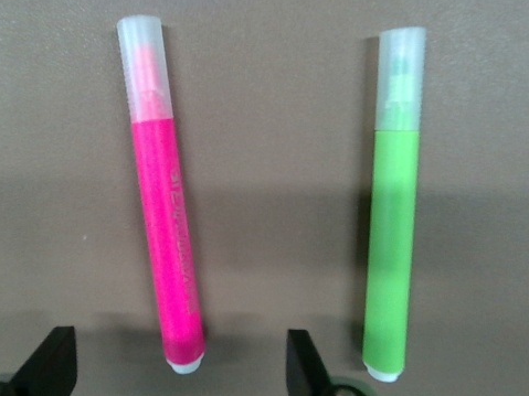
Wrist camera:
What does the green pen near [401, 61] measure lengthwise?

Roughly 13.1 cm.

Is the green pen near [401, 61]'s width under 3 cm? Write 1 for yes and 0 for no.

1

Could you tell me the width of the pink pen near [138, 31]?

Roughly 1.5 cm.

